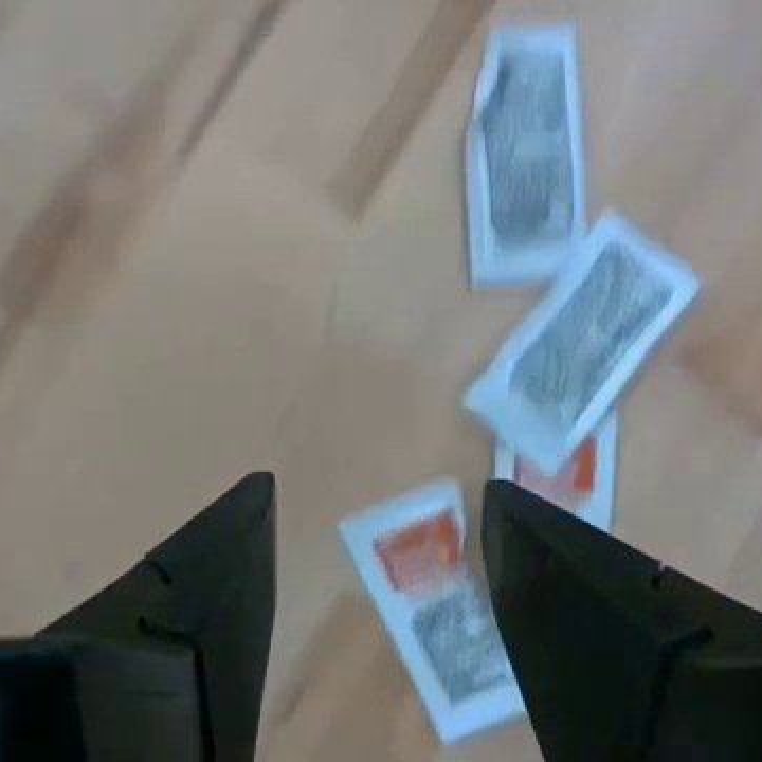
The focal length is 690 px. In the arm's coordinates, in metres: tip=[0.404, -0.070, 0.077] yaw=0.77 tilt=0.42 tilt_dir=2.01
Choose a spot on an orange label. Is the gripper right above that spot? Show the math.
Orange label: at (420, 549)
Going straight down, the gripper lands at: (331, 476)
Error right in the image ≈ 0.022 m
Error up in the image ≈ -0.019 m
Image right, in the arm's axes = (cos(yaw), sin(yaw)) = (cos(0.77), sin(0.77)) = (0.718, 0.696)
Image up, in the arm's axes = (-sin(yaw), cos(yaw)) = (-0.696, 0.718)
Move = error right × image right + error up × image up = 0.022 × (0.718, 0.696) + (-0.019) × (-0.696, 0.718) = (0.029, 0.002) m
Target = tip + move = (0.404, -0.070) + (0.029, 0.002) = (0.433, -0.068) m
Distance to move = √(0.029² + 0.002²) = 0.029 m
Lined up (within 0.02 m)? 0.029 ≥ 0.02, so no
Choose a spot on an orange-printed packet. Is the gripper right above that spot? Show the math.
Orange-printed packet: at (581, 487)
Going straight down, the gripper lands at: (331, 476)
Error right in the image ≈ 0.064 m
Error up in the image ≈ -0.003 m
Image right, in the arm's axes = (cos(yaw), sin(yaw)) = (cos(0.77), sin(0.77)) = (0.718, 0.696)
Image up, in the arm's axes = (-sin(yaw), cos(yaw)) = (-0.696, 0.718)
Move = error right × image right + error up × image up = 0.064 × (0.718, 0.696) + (-0.003) × (-0.696, 0.718) = (0.048, 0.042) m
Target = tip + move = (0.404, -0.070) + (0.048, 0.042) = (0.452, -0.028) m
Distance to move = √(0.048² + 0.042²) = 0.064 m
Lined up (within 0.02 m)? 0.064 ≥ 0.02, so no
